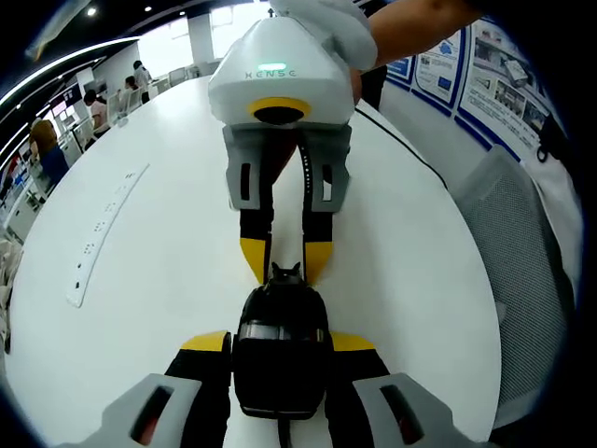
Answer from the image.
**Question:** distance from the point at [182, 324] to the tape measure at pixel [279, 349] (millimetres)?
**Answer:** 128 mm

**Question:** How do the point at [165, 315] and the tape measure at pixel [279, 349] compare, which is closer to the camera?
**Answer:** The tape measure at pixel [279, 349]

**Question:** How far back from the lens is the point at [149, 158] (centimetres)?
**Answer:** 32.0 cm

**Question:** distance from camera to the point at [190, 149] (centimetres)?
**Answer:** 32.3 cm

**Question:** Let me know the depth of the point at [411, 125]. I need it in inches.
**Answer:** 49.1 in

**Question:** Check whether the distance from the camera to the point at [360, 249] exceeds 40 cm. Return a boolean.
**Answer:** False

